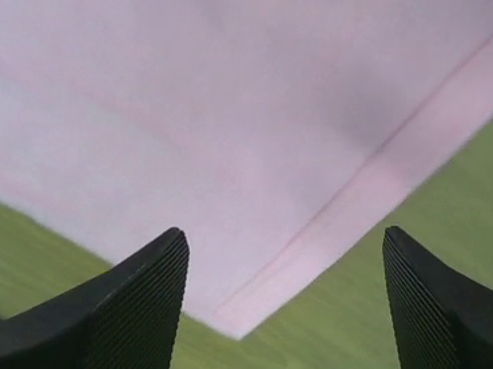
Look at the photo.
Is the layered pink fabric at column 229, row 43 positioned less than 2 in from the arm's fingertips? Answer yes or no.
no

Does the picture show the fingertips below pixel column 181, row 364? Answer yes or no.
no

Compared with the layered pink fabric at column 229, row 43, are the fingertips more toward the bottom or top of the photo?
bottom

